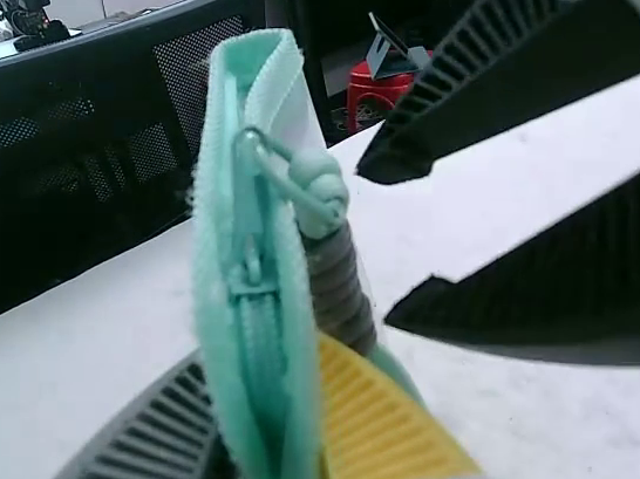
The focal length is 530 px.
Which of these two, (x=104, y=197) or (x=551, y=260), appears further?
(x=104, y=197)

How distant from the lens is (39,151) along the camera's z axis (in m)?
0.509

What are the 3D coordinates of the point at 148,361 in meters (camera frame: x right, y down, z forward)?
(-0.122, 0.087, 0.374)

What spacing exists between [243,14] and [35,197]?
28.8 centimetres

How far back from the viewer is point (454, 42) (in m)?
0.100

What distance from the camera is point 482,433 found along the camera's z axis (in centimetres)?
27.6

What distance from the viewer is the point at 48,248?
57.6 centimetres

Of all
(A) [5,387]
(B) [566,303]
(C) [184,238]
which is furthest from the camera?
(C) [184,238]

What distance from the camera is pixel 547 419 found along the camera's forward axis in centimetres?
27.4

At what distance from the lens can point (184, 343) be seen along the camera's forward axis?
1.249 ft

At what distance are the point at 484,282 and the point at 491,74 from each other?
3.6 centimetres

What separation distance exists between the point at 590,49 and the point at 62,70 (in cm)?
48.2

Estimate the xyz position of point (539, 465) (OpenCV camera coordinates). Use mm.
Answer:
(104, 107, 256)

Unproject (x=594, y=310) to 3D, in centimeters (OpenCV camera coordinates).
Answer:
(3.1, 0.8, 6.2)

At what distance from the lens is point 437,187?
479 mm

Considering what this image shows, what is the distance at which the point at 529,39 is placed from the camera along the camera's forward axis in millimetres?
86

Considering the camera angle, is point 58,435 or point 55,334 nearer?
point 58,435

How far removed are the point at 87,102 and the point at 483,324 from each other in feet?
1.692

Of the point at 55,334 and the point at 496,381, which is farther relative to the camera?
the point at 55,334

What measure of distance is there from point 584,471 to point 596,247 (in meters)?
0.229

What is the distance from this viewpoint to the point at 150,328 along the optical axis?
0.403 meters

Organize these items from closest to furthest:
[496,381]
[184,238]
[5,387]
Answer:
[496,381] < [5,387] < [184,238]

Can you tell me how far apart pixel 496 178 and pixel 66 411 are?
0.384 meters
